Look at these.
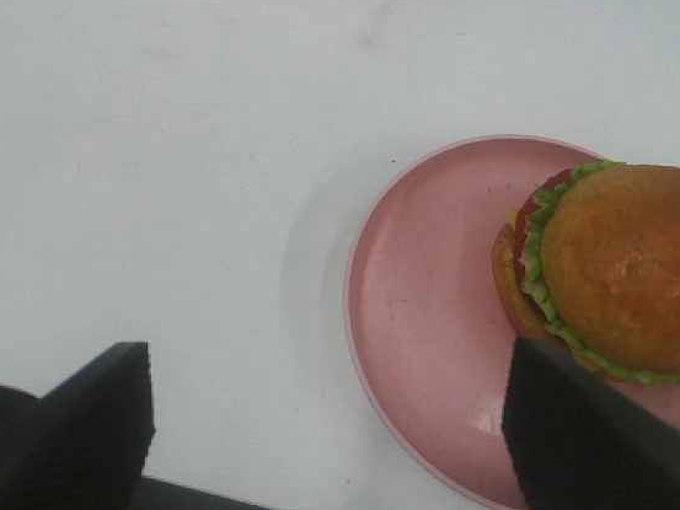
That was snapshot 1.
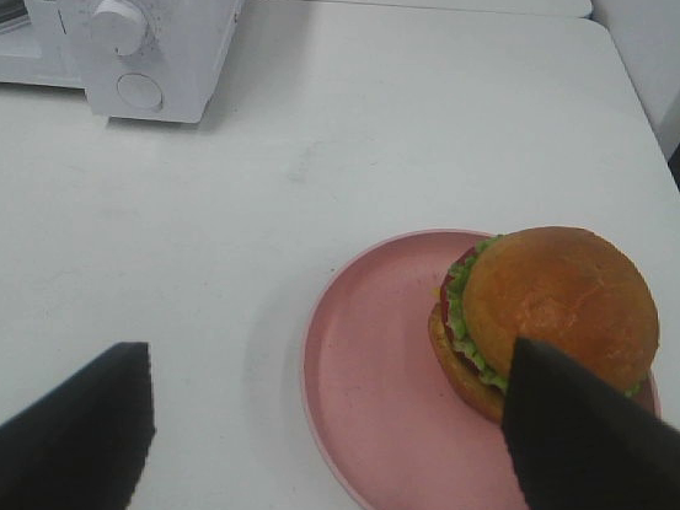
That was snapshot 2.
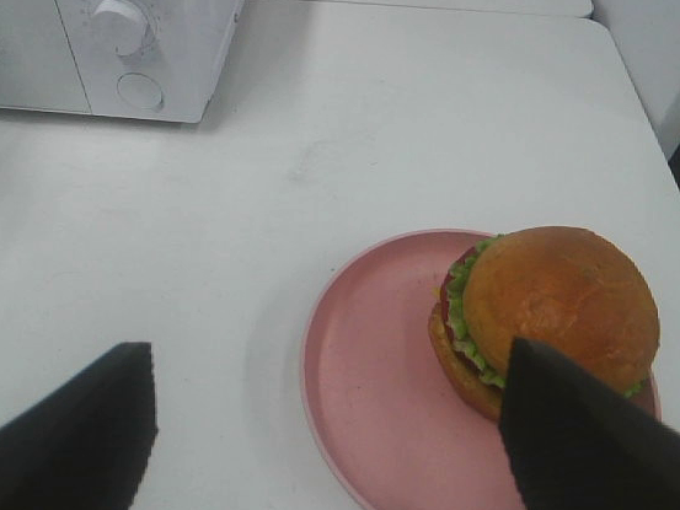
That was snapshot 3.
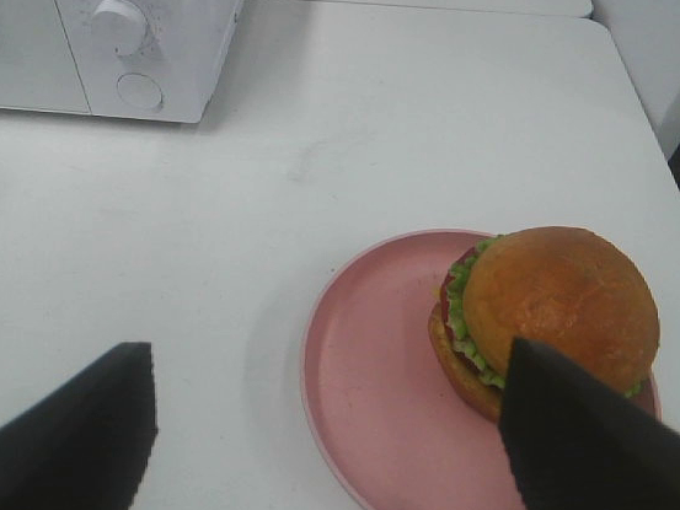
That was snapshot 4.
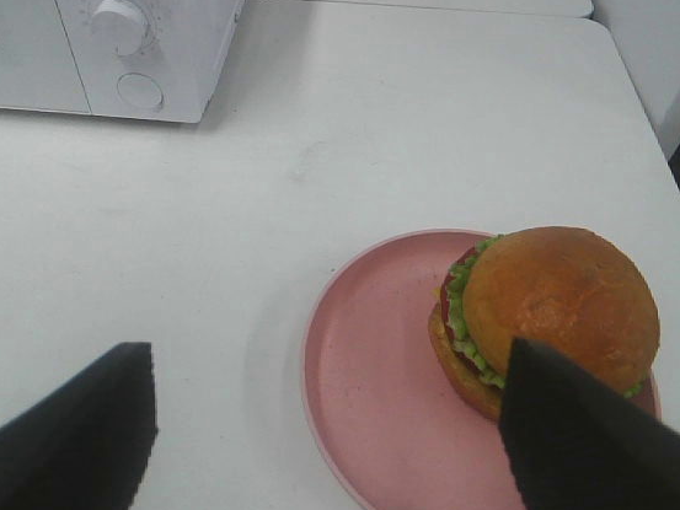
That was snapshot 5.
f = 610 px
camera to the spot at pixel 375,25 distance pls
around 655 millimeters
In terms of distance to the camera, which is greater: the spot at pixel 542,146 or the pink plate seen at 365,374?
the spot at pixel 542,146
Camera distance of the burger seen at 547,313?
around 306 millimeters
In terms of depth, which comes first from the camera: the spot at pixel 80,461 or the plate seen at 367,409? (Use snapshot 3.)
the spot at pixel 80,461
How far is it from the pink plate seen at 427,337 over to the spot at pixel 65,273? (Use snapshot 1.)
around 206 millimeters
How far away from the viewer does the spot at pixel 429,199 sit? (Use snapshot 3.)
around 496 millimeters
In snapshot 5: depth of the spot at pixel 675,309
around 441 millimeters
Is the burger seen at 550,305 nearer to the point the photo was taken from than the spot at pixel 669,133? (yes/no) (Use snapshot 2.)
yes
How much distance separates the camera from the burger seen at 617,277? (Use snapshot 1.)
around 263 millimeters
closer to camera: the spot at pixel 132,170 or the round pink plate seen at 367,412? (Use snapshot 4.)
the round pink plate seen at 367,412
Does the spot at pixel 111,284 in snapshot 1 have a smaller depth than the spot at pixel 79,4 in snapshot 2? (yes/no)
yes
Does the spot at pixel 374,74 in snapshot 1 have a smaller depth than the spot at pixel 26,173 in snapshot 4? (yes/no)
yes
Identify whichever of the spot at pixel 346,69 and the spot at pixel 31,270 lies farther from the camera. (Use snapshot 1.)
the spot at pixel 346,69
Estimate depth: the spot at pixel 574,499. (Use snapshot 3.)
around 96 millimeters
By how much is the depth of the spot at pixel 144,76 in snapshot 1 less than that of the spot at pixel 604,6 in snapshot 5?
293 millimeters
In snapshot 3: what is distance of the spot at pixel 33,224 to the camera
around 461 millimeters
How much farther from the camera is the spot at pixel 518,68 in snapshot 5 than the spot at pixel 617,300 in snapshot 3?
314 millimeters
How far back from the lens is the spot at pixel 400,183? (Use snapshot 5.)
around 505 millimeters
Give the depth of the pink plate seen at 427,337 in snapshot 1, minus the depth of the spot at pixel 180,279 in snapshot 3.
-93 millimeters
